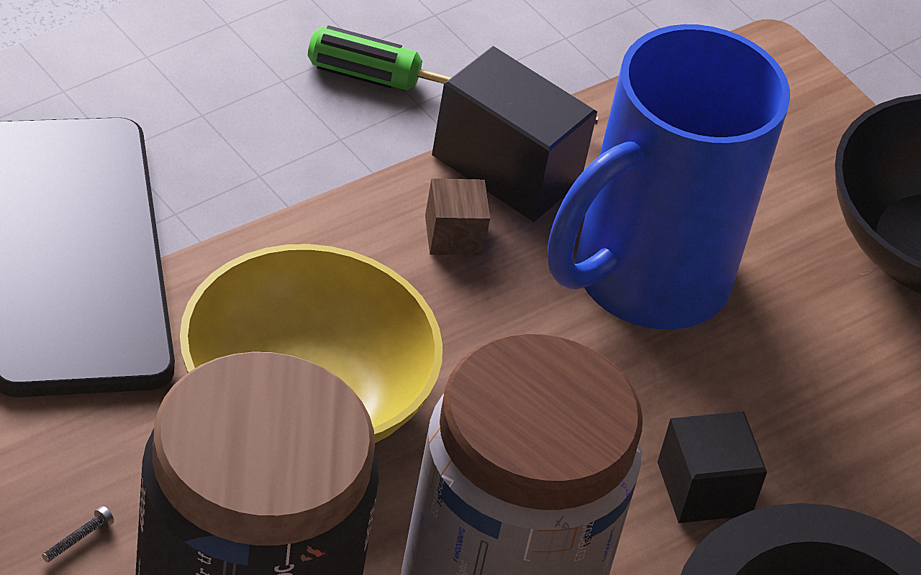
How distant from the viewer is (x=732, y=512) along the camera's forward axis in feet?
3.160

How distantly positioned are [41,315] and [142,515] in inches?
6.89

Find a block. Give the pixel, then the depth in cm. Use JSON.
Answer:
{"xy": [513, 132], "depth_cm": 103.5}

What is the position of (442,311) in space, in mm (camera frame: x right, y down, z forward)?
(-7, 10, 1019)

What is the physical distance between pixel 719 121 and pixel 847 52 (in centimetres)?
15.9

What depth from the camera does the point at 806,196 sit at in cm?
109.1

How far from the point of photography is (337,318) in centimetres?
99.8

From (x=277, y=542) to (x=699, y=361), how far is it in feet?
0.896

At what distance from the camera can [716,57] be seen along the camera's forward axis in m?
1.001

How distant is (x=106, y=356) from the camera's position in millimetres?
970

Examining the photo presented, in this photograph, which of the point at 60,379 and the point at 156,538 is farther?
the point at 60,379

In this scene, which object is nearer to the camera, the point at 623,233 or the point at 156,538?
the point at 156,538

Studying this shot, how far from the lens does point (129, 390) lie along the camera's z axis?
96.8 centimetres

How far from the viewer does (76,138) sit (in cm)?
104.6

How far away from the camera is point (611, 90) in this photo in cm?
111.9

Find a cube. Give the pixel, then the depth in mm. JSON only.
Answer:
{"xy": [711, 466], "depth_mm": 944}

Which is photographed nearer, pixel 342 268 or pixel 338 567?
pixel 338 567

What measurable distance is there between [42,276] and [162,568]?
205 mm

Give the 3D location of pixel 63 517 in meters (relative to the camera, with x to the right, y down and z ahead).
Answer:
(-0.144, 0.084, 0.927)
